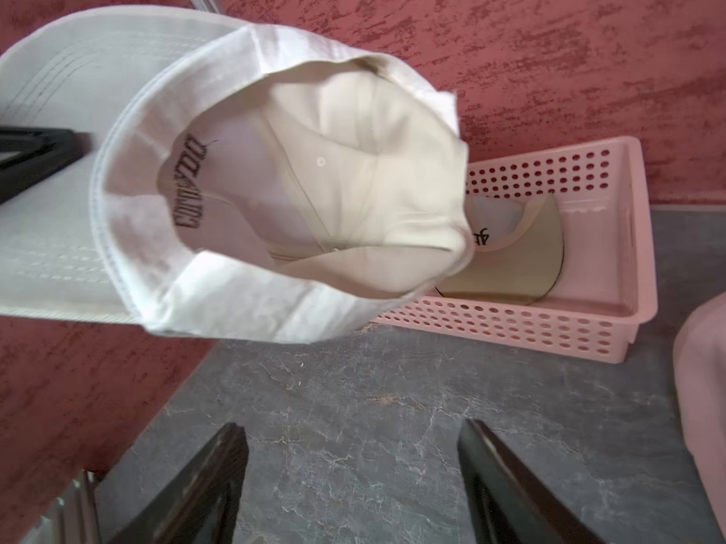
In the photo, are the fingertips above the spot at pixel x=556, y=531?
yes
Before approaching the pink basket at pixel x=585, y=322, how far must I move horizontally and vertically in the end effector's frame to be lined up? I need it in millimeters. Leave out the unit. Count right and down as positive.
[206, 72]
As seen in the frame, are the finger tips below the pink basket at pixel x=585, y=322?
yes
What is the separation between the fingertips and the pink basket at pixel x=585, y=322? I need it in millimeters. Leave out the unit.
269
